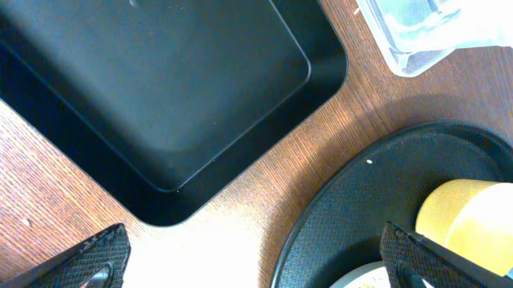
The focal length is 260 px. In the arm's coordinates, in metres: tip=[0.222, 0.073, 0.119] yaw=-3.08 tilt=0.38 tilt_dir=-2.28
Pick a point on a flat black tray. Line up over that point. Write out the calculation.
Flat black tray: pixel (160, 95)
Spot straight below the gripper: (214, 155)
Gap right in the picture ≈ -0.040 m
Gap up in the picture ≈ 0.051 m
Picture right, in the arm's axes = (cos(yaw), sin(yaw)) = (cos(-3.08), sin(-3.08)) = (-0.998, -0.062)
Picture up, in the arm's axes = (-sin(yaw), cos(yaw)) = (0.062, -0.998)
Move = gap right × picture right + gap up × picture up = -0.040 × (-0.998, -0.062) + 0.051 × (0.062, -0.998) = (0.043, -0.048) m
Goal = tip + move = (0.222, 0.073) + (0.043, -0.048) = (0.265, 0.025) m
Length of the move = √(0.043² + (-0.048)²) = 0.064 m
Lined up before the move (within 0.02 m)? 0.064 ≥ 0.02, so no
